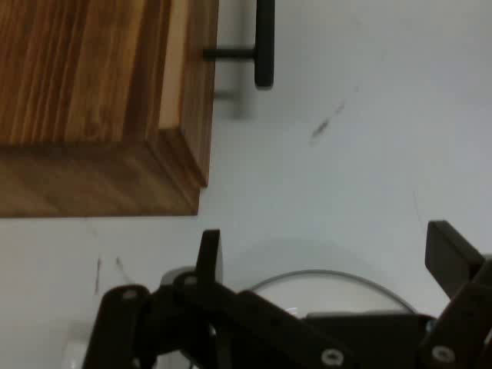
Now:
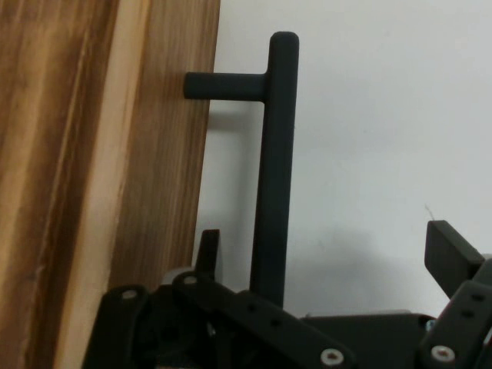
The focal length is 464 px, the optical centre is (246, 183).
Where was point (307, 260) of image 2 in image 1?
[284, 54]
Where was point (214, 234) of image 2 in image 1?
on the gripper
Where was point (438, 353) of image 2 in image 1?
on the gripper
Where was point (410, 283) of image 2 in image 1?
[342, 59]
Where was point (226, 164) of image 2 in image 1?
[234, 12]
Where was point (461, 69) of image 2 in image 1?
out of view
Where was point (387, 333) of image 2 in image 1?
on the gripper
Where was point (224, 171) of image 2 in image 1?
[233, 16]
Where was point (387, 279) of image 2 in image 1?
[329, 58]
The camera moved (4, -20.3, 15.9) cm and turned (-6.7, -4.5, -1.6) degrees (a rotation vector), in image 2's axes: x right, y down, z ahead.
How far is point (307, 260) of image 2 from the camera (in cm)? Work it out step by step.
Same point in image 1: (284, 54)
Lens distortion: small
Corrected for the turn = (284, 54) rotated by (6.7, 4.5, 1.6) degrees = (328, -7)
Shift in y = -7 − 260 = -267 px
Pixels from centre = -7 − 183 = -190 px
Depth = (focal length × move down − pixels from centre × move ahead) ÷ shift = (464 × (-20.3) − (-190) × 15.9) ÷ (-267) = (-9419.2 − (-3021)) ÷ (-267) = -6398.2 ÷ (-267) = 24.0 cm
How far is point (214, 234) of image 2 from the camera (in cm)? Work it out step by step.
Same point in image 1: it moves with the camera, so can't triangulate
Estimated depth ≈ 17.2 cm
